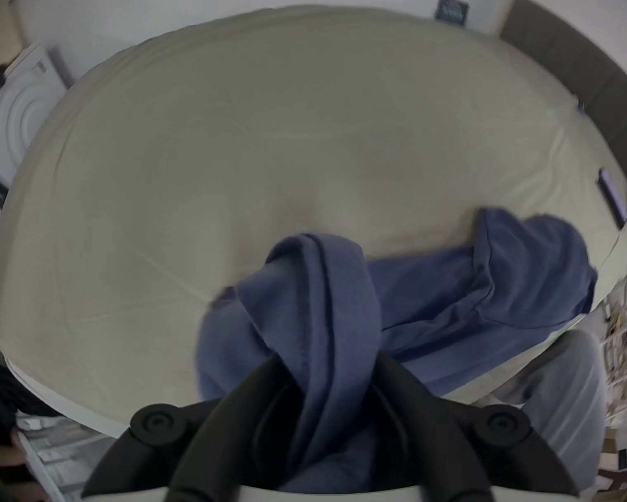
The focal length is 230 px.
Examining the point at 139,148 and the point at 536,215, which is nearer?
the point at 536,215

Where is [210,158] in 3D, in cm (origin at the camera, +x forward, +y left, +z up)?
(24.0, 12.1, 10.4)

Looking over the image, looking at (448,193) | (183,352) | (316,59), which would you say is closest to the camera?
(183,352)

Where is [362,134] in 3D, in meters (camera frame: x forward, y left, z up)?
(0.243, -0.055, 0.134)

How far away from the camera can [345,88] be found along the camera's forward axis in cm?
27.0

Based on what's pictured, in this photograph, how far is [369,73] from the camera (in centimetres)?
28.2

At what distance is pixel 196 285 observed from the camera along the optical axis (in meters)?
0.20

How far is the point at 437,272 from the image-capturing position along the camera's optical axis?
186 millimetres

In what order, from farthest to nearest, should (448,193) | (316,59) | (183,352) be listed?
(316,59) → (448,193) → (183,352)

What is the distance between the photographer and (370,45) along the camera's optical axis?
12.41 inches

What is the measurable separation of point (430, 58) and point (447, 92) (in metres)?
0.12

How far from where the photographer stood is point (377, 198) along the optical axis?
0.718ft

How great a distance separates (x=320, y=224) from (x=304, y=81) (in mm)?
226

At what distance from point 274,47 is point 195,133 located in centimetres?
24.0

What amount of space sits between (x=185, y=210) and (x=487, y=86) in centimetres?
54.1

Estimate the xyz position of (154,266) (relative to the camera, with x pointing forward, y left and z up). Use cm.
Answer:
(20.6, 16.2, -1.9)

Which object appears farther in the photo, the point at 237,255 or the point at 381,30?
the point at 381,30

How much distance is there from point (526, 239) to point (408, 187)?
15.3 centimetres

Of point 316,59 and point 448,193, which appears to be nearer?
point 448,193

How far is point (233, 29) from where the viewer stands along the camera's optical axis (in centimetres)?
36.2

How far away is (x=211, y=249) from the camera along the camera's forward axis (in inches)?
8.23

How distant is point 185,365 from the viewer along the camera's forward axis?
0.18 metres

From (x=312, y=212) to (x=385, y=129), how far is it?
0.465 feet
